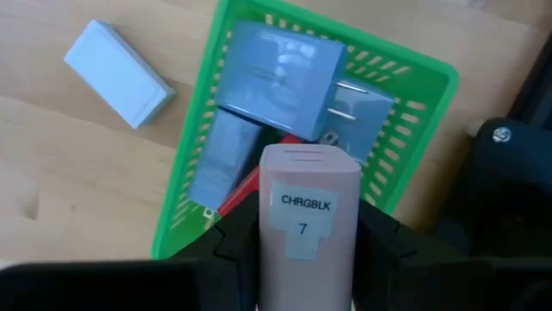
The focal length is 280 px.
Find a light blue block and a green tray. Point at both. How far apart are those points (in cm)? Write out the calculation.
Light blue block: at (285, 64), depth: about 13.1 cm
Green tray: at (415, 77), depth: about 13.4 cm
Offset across the image: about 6.3 cm
Depth offset = 13.4 - 13.1 = 0.3 cm
Distance = sqrt(offset across the image^2 + depth offset^2) = sqrt(6.3^2 + 0.3^2) = 6.3 cm
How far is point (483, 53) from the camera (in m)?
0.172
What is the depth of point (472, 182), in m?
0.168
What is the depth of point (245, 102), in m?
0.139
